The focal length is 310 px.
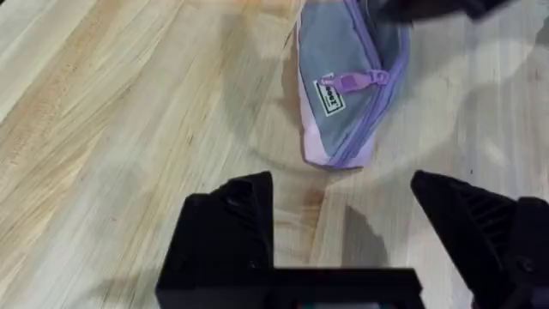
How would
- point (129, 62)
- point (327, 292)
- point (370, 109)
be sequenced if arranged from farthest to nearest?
1. point (129, 62)
2. point (370, 109)
3. point (327, 292)

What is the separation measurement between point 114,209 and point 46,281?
0.073 m

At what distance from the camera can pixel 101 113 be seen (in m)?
0.315

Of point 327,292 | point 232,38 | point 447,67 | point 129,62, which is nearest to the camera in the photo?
point 327,292

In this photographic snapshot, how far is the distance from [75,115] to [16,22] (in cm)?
14.0

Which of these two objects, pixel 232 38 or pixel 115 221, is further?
pixel 232 38

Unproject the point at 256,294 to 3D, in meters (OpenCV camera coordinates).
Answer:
(-0.005, 0.041, 0.094)

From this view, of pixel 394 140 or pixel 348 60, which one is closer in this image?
pixel 348 60

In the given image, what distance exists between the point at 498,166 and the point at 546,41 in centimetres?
24.7

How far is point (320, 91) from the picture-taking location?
30.2 cm

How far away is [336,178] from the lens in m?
0.323

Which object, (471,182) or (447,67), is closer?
(471,182)

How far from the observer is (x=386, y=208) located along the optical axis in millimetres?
318

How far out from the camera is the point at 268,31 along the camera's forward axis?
38.8 cm

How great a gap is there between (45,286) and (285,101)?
0.276 metres

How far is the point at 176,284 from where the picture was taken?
10.0 cm

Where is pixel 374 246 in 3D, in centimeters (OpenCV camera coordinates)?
(9.9, 8.6, 30.1)

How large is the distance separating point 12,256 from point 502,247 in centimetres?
33.0

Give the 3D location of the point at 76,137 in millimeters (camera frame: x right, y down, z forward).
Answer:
(-189, -19, 302)

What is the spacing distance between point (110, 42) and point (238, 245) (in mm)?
330

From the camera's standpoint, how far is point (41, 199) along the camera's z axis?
0.903ft

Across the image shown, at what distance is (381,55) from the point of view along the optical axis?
0.885 feet

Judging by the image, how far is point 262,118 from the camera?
33.8cm
